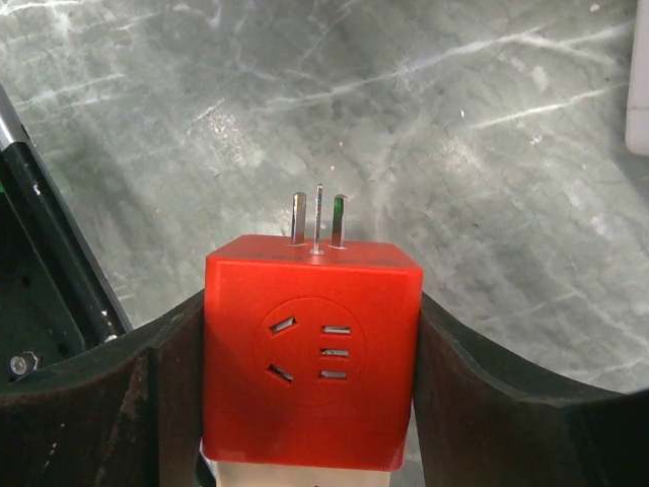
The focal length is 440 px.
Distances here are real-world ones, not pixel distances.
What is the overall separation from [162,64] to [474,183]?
0.151m

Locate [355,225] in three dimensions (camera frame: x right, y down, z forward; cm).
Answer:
(1.3, -0.8, 18.9)

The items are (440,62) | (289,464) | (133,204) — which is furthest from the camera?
(133,204)

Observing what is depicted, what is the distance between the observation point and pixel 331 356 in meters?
0.117

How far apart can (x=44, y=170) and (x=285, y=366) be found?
19.2 cm

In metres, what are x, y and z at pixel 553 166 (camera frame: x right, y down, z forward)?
(0.087, -0.029, 0.166)

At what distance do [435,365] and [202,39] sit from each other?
175 mm

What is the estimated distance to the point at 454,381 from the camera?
8.6 cm

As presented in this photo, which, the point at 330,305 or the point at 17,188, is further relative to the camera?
the point at 17,188

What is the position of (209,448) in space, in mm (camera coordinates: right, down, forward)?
(-33, 58, 124)

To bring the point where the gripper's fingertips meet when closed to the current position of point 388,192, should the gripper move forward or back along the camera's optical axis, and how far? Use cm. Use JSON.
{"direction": "forward", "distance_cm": 3.4}

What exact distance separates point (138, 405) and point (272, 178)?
0.128 meters

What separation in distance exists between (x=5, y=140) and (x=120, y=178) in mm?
73

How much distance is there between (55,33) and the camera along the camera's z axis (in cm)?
22.0

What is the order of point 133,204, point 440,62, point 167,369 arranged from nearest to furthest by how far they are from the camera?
point 167,369 < point 440,62 < point 133,204

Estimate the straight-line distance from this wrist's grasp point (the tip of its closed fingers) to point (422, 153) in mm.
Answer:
76

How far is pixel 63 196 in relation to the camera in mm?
228

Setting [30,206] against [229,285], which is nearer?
[229,285]

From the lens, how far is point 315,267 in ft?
0.378

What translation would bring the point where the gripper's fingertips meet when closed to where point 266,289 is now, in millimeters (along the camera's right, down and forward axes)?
(-11, -6, -33)

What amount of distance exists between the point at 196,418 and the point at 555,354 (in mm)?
137

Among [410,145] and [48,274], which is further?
[48,274]

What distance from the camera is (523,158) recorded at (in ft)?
0.554

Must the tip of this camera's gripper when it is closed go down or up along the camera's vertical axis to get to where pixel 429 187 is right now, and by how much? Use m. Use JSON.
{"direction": "up", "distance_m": 0.041}

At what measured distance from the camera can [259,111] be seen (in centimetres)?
19.5

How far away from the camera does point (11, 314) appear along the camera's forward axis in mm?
231

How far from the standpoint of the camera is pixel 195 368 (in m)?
0.119
